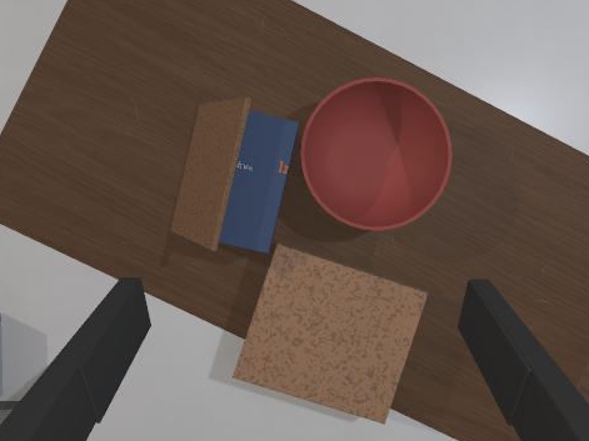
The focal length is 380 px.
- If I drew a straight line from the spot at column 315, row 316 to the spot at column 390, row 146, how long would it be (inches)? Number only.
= 6.6
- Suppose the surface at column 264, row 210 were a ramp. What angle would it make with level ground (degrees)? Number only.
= 0
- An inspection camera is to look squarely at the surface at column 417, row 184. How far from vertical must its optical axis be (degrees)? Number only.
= 51
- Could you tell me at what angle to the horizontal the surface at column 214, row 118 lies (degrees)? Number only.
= 51
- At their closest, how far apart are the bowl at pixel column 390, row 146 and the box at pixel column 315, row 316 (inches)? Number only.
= 1.4
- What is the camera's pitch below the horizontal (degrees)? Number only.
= 88
